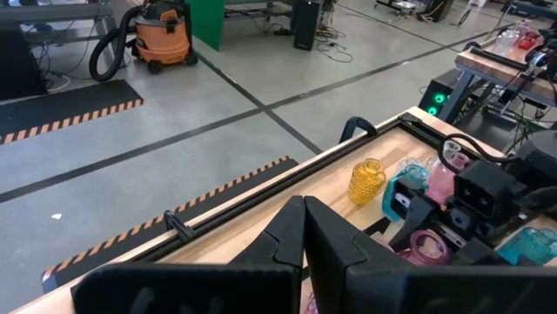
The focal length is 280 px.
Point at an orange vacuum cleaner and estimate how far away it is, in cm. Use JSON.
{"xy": [161, 44], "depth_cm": 267.0}
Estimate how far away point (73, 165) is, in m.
1.751
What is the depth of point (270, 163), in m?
1.993
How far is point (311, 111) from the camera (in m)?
2.612
